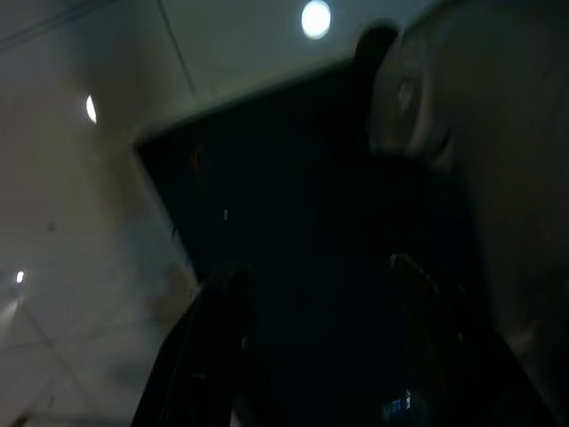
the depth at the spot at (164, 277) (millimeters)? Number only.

739

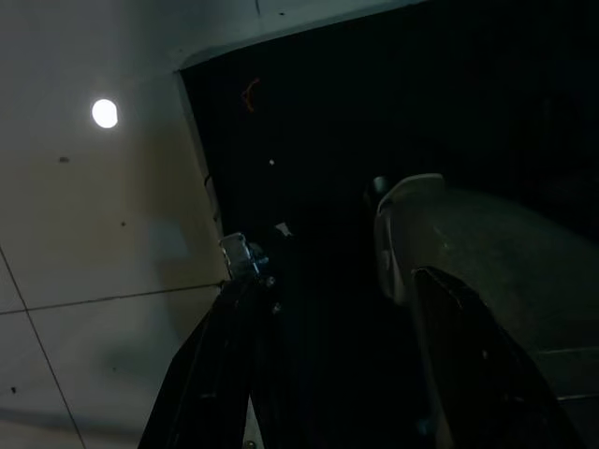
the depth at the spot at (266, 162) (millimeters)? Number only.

629

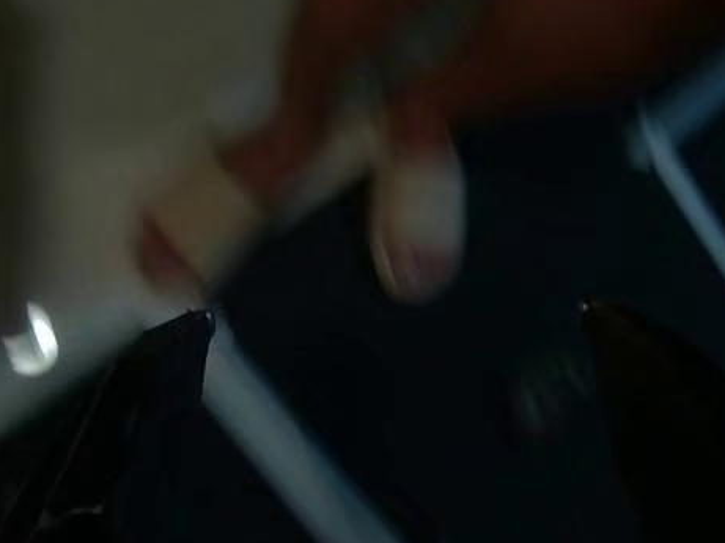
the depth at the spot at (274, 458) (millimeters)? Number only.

709

